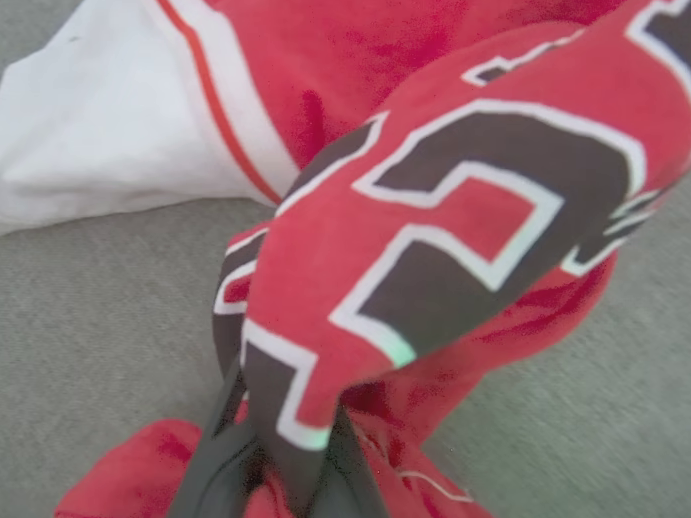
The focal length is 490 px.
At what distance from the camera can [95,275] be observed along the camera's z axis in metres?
0.150

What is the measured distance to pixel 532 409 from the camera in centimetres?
14.5

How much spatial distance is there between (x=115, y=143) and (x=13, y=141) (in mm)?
40

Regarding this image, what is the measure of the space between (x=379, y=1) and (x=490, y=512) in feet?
0.467

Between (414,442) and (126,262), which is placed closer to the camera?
(414,442)

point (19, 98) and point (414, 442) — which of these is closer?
point (414, 442)

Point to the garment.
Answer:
(446,202)

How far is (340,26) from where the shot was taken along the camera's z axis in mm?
139

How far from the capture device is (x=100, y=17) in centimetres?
15.9

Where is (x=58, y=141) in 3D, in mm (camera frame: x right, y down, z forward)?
(-86, -35, 139)

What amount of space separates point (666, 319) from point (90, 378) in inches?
6.66

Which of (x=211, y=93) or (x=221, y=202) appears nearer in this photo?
(x=211, y=93)

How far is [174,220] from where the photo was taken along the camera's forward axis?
15.3 centimetres

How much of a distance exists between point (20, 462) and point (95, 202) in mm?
85

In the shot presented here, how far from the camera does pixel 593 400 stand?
14.7cm

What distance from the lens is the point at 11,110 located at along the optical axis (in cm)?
15.0

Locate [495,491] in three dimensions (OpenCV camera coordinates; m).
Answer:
(0.040, 0.063, 0.140)

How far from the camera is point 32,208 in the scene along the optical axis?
0.480 feet
